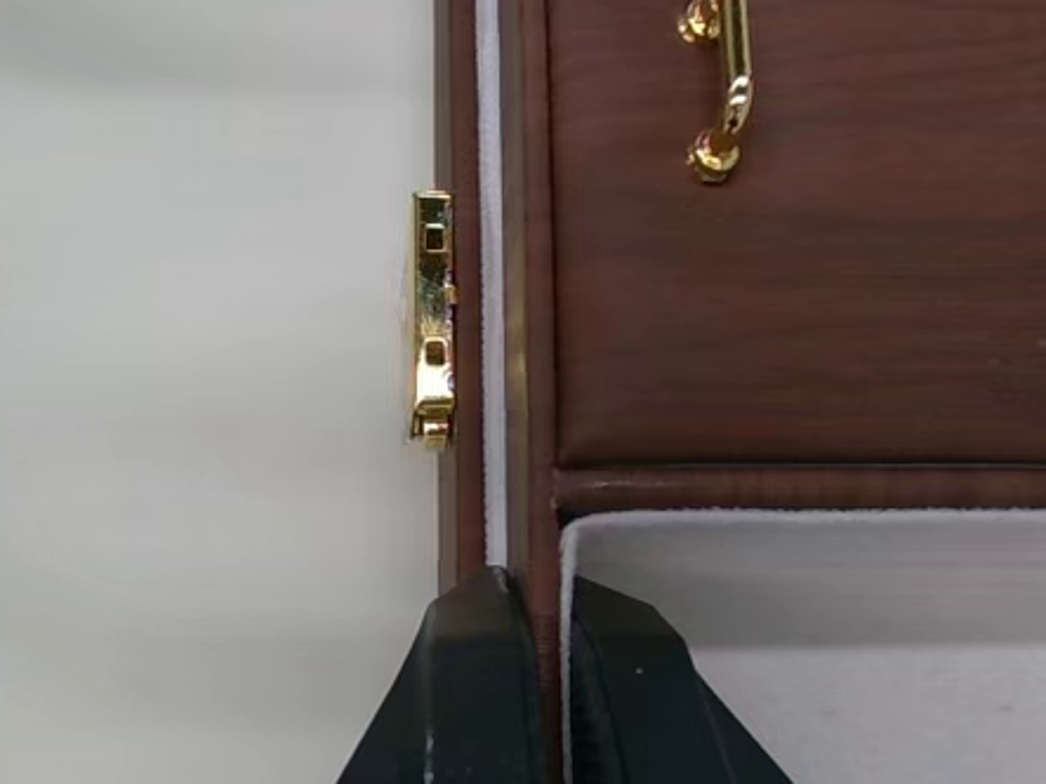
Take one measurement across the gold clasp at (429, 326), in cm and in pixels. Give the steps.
Real size ≈ 3.4 cm
Endpoints: (429, 191), (429, 446)
Size in the image = 446 − 191 = 255 px
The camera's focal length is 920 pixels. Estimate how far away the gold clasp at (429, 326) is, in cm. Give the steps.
Depth = focal length × real size / size in the image = 920 × 3.4 / 255 = 12.3 cm
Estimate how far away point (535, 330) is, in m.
0.08
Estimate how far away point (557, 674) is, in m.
0.08
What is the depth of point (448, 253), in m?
0.12
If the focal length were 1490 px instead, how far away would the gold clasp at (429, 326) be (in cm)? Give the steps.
Depth = focal length × real size / size in the image = 1490 × 3.4 / 255 = 19.9 cm
